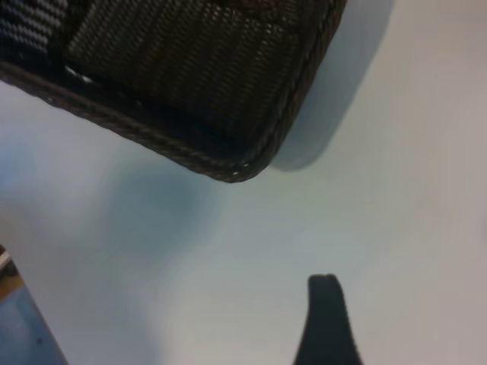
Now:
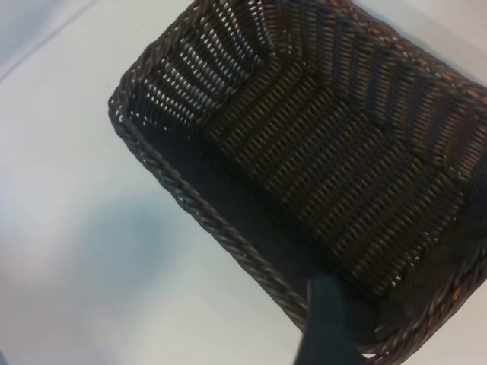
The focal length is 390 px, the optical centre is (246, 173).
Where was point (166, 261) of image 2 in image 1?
[191, 220]
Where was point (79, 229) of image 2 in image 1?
[107, 184]
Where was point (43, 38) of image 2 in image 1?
out of view
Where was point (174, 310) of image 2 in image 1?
[198, 268]
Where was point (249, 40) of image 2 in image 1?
out of view
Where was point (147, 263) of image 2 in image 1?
[172, 221]
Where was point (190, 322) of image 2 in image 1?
[213, 279]
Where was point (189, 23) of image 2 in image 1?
out of view
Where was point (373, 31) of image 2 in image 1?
out of view
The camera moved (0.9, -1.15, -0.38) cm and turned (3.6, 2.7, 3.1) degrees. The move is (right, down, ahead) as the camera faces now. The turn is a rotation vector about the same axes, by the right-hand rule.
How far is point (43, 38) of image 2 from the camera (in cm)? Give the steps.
Match in image 1: out of view, so can't triangulate
Estimated depth ~ 50.1 cm
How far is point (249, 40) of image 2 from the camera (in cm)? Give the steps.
Match in image 1: out of view, so can't triangulate
Estimated depth ~ 37.0 cm
